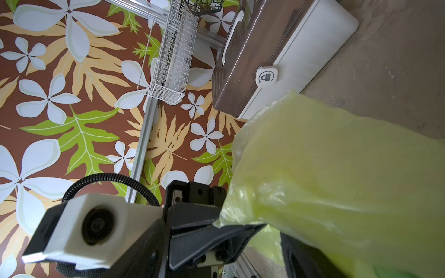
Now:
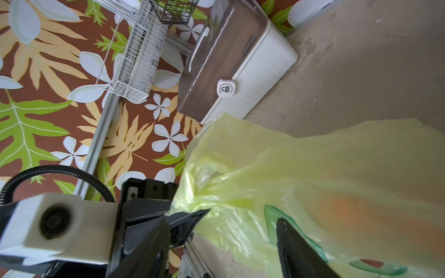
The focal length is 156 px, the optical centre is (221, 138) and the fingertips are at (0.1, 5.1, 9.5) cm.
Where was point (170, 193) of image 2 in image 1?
[215, 198]
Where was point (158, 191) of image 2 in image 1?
[202, 195]
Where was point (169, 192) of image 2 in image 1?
[215, 197]
